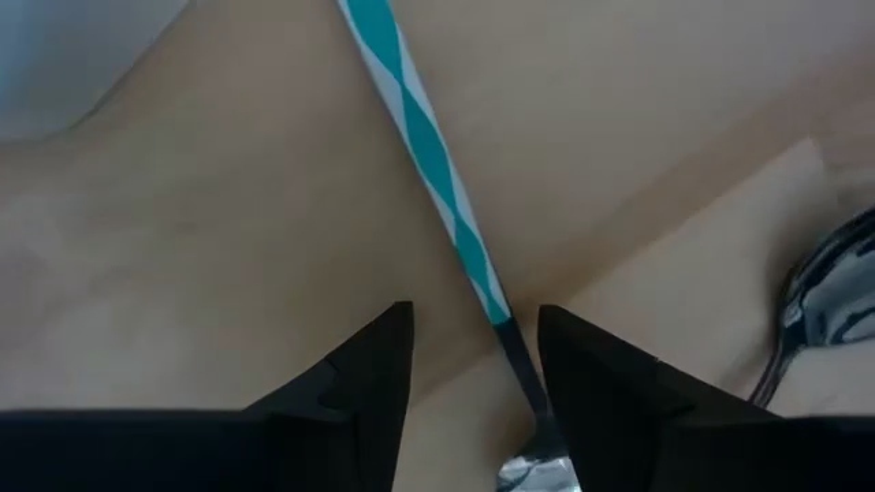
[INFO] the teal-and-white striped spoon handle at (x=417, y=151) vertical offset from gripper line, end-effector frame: 4 centimetres up
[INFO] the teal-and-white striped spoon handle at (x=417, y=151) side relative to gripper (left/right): left
